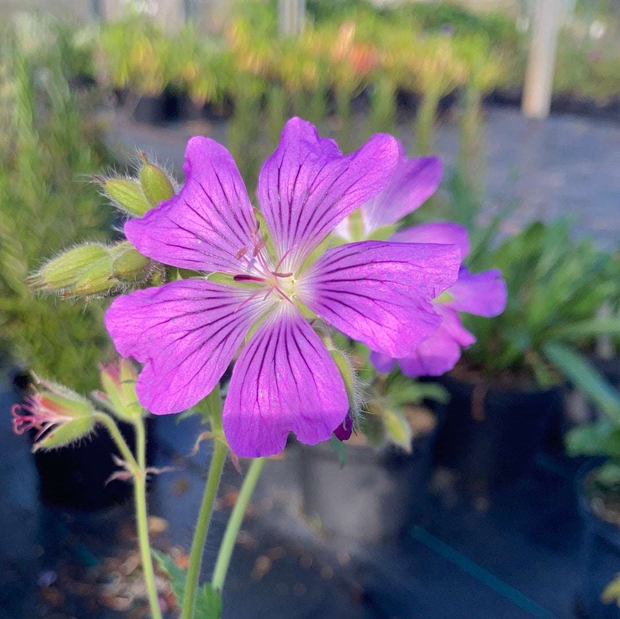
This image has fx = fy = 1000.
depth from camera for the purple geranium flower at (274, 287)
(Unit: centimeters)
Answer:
11.7 cm from the camera.
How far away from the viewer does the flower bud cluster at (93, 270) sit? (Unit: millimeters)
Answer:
Estimated at 112 mm.
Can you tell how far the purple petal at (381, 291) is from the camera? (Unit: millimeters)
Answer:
The camera is 106 mm from the purple petal at (381, 291).
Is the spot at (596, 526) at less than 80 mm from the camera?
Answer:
No.
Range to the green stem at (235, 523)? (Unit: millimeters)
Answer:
Estimated at 137 mm.
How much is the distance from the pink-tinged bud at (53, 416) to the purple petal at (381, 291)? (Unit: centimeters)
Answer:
Straight line: 5.4 cm.
